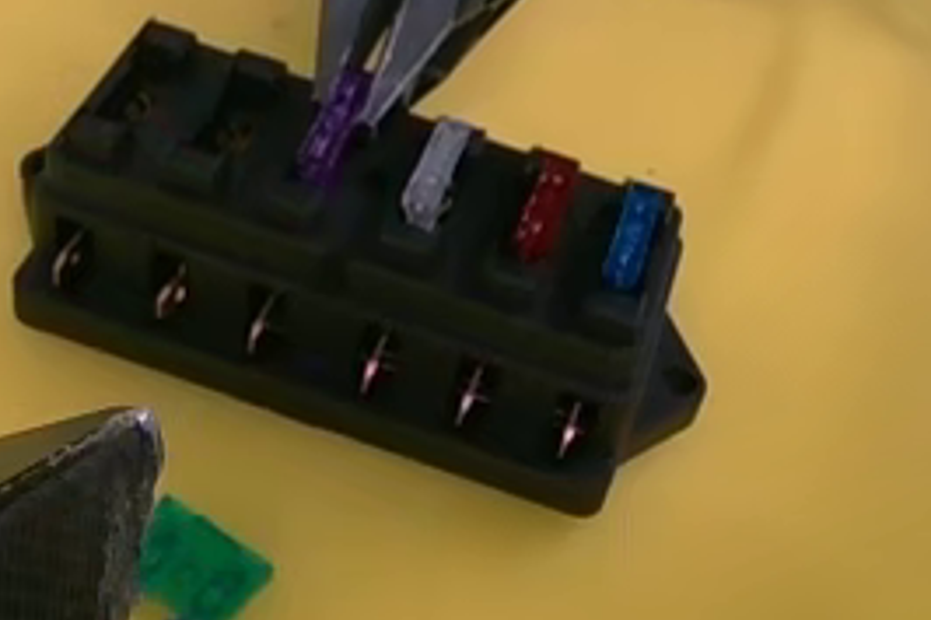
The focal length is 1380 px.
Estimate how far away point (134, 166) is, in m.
0.190
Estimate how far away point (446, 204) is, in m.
0.192
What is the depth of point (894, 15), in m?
0.295
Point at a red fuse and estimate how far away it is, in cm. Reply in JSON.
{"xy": [540, 222], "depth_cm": 19.2}
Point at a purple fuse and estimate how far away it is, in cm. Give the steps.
Position in the image: (323, 152)
Edges: (311, 180), (355, 69)
Span in the image = √((355 - 311)² + (180 - 69)²) = 119 px
Physical span ≈ 1.8 cm
Distance = focal length × physical span / span in the image = 1380 × 1.8 / 119 = 20.9 cm
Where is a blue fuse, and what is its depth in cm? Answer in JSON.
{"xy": [642, 204], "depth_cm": 19.6}
